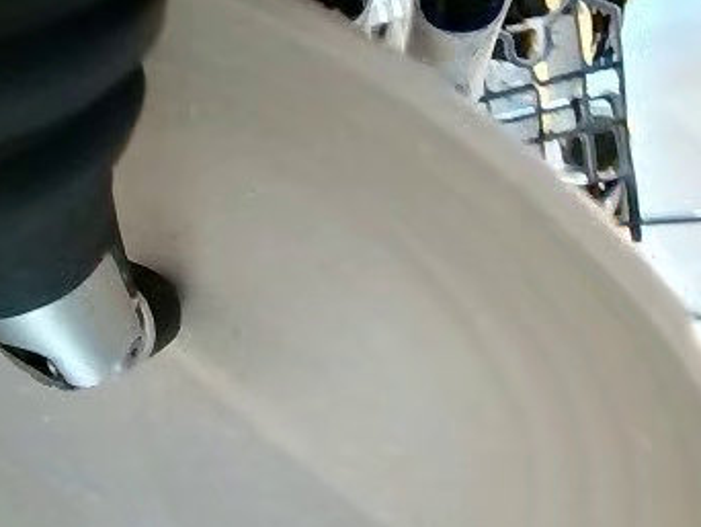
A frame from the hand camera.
- Give me the range from the camera to pixel 482,15.
- 124 millimetres
- What's the straight distance from pixel 349,210 over to pixel 68,433?
- 110 millimetres
- Compute the depth of pixel 349,210 in camera coordinates.
- 95 millimetres
- Give me the direct distance from pixel 29,396 to pixel 482,15.
- 133 millimetres
- Let me know the depth of pixel 29,396.
- 155 millimetres
- Can you measure pixel 359,238 to pixel 347,35?
- 41 millimetres
